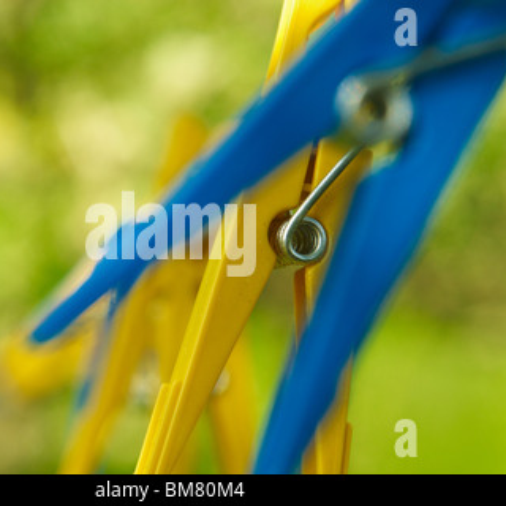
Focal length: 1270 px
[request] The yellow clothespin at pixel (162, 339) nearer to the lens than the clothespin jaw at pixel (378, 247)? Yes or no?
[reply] no
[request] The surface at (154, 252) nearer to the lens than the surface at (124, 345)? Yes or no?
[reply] yes
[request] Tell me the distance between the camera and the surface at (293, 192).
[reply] ~0.164 metres
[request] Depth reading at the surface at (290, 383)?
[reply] ~0.161 metres
